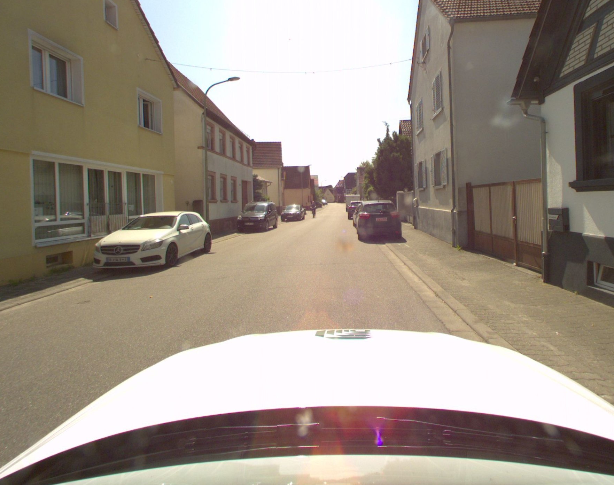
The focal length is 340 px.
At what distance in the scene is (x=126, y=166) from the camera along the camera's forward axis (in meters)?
11.6

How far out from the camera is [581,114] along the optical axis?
14.6ft

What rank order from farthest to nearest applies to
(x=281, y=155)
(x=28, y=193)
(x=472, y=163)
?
(x=281, y=155)
(x=472, y=163)
(x=28, y=193)

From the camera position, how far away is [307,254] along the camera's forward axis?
1008cm

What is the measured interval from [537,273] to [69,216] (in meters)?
11.7

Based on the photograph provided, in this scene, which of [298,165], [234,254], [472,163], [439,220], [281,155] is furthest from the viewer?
[298,165]

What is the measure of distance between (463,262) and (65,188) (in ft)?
35.1

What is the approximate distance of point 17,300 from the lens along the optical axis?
6599mm

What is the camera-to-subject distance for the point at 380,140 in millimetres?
27195

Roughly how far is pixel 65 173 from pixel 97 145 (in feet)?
3.75

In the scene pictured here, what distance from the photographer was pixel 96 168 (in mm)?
10725

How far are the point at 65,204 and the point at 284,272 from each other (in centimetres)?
685

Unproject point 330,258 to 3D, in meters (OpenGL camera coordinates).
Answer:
(0.68, -0.40, -9.31)

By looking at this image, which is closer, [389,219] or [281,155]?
[389,219]

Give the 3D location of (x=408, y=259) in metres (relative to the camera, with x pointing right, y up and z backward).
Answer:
(2.68, -0.43, -8.68)

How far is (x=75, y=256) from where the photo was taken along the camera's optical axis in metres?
9.84

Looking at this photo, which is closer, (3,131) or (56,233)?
(3,131)

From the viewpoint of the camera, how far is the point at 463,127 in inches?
371

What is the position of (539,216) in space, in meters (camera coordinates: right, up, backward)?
(4.30, 0.47, -5.83)

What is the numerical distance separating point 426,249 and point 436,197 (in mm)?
2953

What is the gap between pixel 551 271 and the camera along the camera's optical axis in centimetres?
546

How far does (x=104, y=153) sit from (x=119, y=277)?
4.46 meters

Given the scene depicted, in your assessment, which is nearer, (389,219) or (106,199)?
(106,199)
